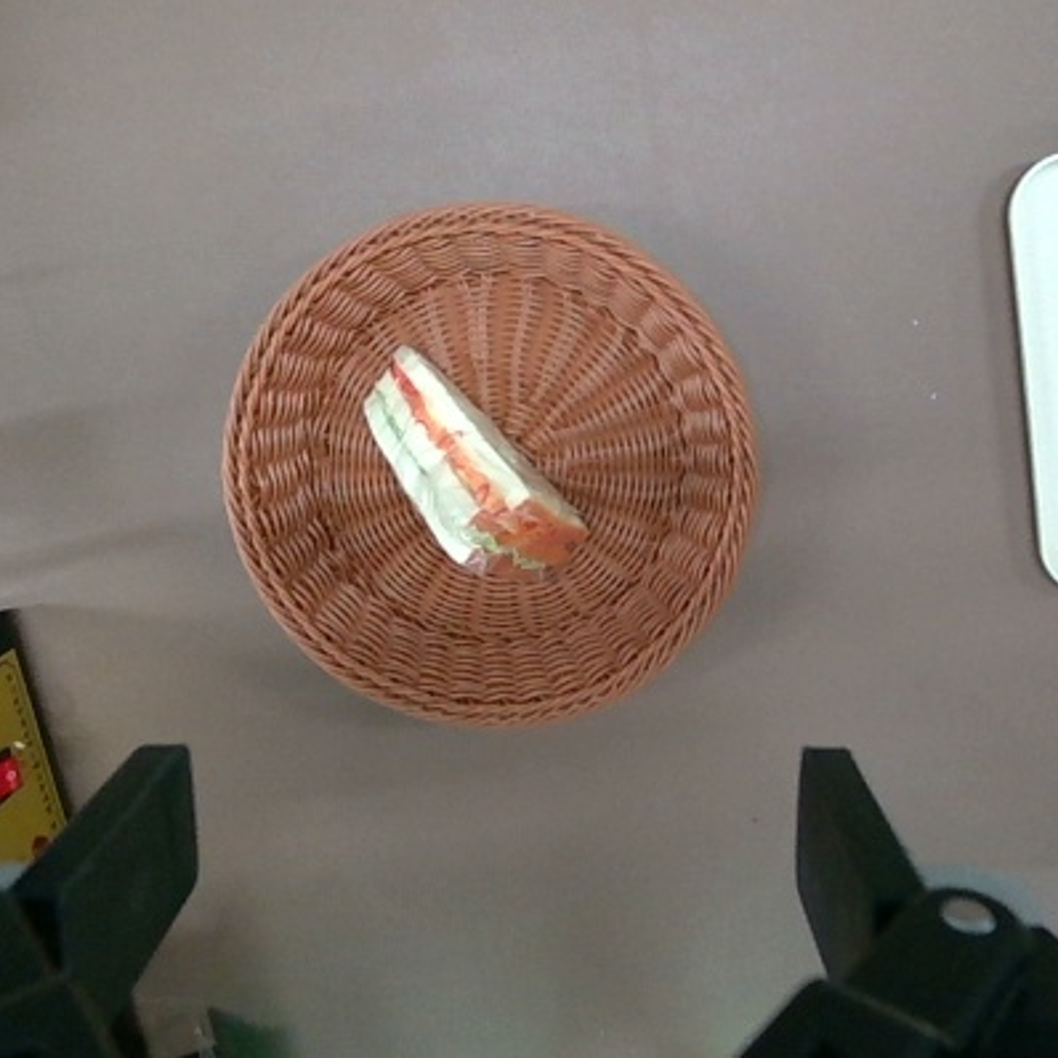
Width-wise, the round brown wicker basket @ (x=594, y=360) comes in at 0.291 m.
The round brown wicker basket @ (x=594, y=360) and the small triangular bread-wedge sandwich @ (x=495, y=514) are 0.144 m apart.
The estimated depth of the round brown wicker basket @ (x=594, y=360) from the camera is 0.601 m.
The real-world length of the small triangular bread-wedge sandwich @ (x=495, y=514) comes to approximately 0.144 m.
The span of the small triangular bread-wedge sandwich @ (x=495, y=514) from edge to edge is 0.056 m.
